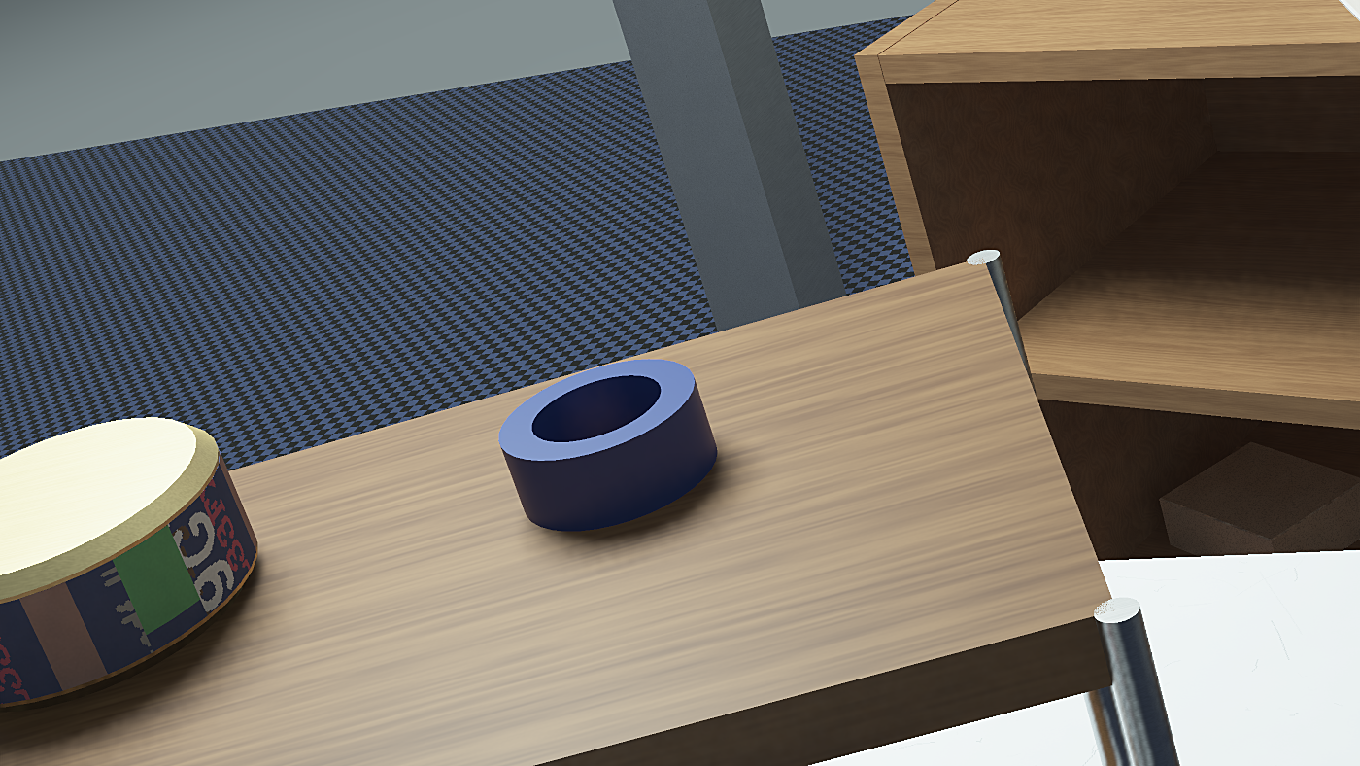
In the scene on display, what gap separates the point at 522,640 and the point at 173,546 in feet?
0.30

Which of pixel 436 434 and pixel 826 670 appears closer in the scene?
pixel 826 670

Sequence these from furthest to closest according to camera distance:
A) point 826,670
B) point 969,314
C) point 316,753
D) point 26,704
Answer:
point 969,314, point 26,704, point 316,753, point 826,670

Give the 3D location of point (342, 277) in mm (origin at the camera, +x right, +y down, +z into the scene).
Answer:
(-643, -201, 4511)

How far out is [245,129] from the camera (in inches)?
225.39

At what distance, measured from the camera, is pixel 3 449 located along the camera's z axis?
421.1 centimetres

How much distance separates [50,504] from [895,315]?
213 mm

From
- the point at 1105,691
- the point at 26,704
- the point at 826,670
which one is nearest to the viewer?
the point at 826,670

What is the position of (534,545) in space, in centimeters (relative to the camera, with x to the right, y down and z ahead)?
(-3.4, 3.8, 54.6)

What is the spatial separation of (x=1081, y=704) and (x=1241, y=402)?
466 mm

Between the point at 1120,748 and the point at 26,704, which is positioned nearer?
the point at 26,704

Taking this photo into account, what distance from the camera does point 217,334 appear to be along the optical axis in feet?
14.53

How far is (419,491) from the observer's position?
593 mm

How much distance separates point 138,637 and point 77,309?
14.532 ft

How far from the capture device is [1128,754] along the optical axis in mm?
681

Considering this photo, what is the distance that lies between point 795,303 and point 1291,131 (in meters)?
1.68

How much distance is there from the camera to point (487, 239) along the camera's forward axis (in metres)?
4.46

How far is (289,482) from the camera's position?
622 millimetres

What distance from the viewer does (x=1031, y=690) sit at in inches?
17.94

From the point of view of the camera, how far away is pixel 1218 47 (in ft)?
3.87

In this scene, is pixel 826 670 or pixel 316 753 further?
pixel 316 753

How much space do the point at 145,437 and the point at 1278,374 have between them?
0.84 metres

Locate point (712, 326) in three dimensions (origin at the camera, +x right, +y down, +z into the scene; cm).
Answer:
(5.2, -9.0, 375.6)
